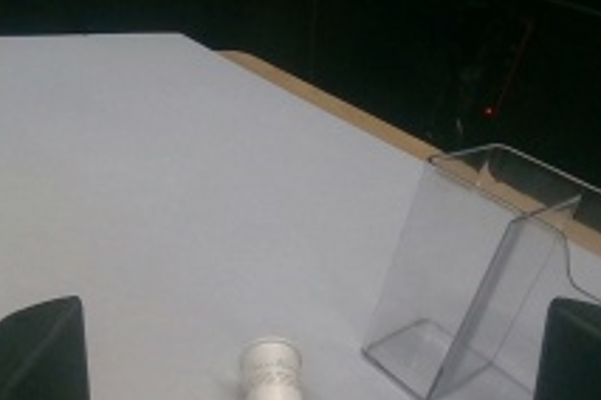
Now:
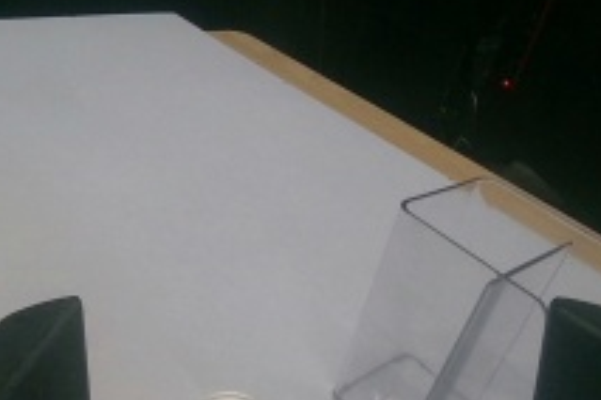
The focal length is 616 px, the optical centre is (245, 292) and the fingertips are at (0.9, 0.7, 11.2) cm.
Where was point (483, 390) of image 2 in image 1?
[498, 348]
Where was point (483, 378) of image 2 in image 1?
[497, 339]
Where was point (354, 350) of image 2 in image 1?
[377, 316]
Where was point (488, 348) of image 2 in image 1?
[501, 311]
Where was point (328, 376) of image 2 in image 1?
[355, 336]
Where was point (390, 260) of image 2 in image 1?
[409, 233]
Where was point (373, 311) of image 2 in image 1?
[393, 281]
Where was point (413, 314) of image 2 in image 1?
[430, 282]
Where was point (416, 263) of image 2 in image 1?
[432, 236]
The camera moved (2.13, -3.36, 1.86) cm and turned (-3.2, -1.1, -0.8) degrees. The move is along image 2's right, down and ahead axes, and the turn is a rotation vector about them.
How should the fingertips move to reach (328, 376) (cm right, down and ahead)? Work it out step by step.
Same point in image 1: (355, 336)
Lens distortion: small
Without the rotation = (355, 336) rotated by (3.2, 1.1, 0.8) degrees = (367, 303)
Shift in y = 303 − 376 = -73 px
Pixels from centre = 303 − 292 = 11 px
Depth = (focal length × move down − pixels from centre × move ahead) ÷ shift = (616 × (-3.36) − 11 × 1.86) ÷ (-73) = (-2069.76 − 20.46) ÷ (-73) = -2090.22 ÷ (-73) = 28.6 cm
Right of the camera = (x − centre x) × depth ÷ focal length = (328 − 245) × 28.6 ÷ 616 = 3.9 cm
Down from the camera = (y − centre y) × depth ÷ focal length = (376 − 292) × 28.6 ÷ 616 = 3.9 cm
Offset = (right, down, depth) − fingertips = (3.9, 3.9, 28.6) − (0.9, 0.7, 11.2) = (3.0, 3.2, 17.4) cm
If I closed now, would that point be between the fingertips? no
